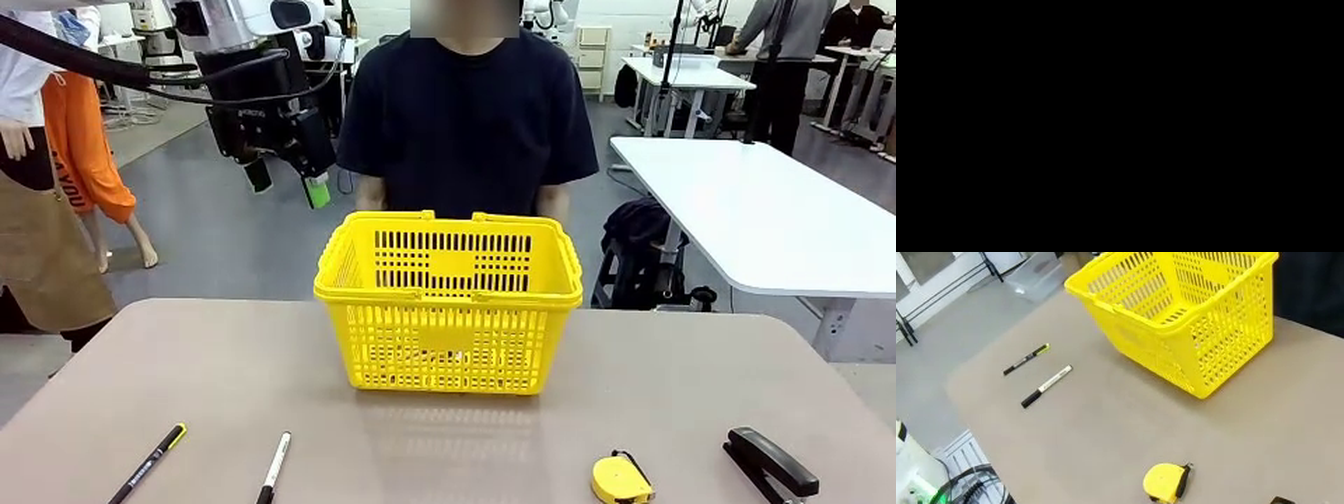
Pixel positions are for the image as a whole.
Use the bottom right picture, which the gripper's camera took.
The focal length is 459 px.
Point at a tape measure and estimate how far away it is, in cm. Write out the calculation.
Location: (1165, 484)
Edge pixels: (1143, 476), (1187, 487)
Apparent size = sqrt((1187 - 1143)^2 + (487 - 476)^2) = 45 px
Real size ≈ 6.8 cm
Distance from the camera = focal length * real size / apparent size = 459 * 6.8 / 45 = 69.4 cm
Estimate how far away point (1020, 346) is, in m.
1.132
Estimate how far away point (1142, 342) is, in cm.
76.4
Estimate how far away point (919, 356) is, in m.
3.538
